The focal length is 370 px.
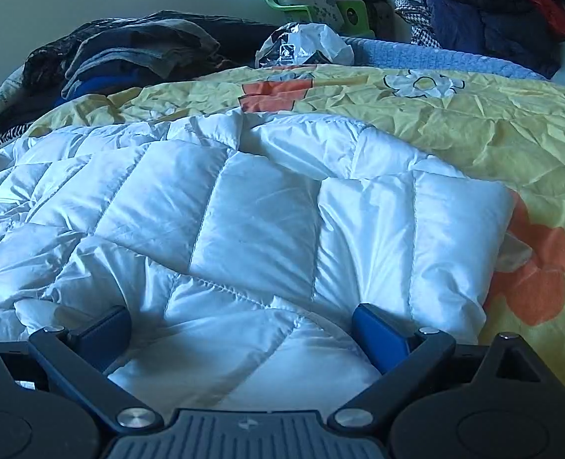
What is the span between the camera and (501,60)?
42.8 centimetres

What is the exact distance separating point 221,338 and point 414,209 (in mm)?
101

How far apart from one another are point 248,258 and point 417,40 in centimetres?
144.1

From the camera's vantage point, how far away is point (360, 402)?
64 millimetres

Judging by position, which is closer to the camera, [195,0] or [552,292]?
[552,292]

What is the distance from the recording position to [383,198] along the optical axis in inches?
6.90

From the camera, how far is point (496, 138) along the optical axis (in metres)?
0.270

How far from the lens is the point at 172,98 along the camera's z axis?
473mm

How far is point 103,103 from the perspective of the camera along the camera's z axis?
0.475 meters

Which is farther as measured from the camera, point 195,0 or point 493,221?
point 195,0

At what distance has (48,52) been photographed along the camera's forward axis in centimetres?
70.5

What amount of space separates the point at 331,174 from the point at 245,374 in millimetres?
131

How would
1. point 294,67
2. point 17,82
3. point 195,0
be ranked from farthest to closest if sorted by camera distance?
point 195,0
point 17,82
point 294,67

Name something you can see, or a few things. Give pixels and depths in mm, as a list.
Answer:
- yellow flowered bed cover (500, 129): 280 mm
- plastic bag (306, 45): 604 mm
- white quilted puffer jacket (252, 209): 178 mm

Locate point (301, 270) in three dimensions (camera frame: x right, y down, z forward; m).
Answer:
(0.008, 0.018, 0.161)

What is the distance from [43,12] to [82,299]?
2.028m

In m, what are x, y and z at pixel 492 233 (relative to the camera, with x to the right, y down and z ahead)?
(0.094, 0.002, 0.147)

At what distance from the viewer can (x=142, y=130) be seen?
0.856 feet
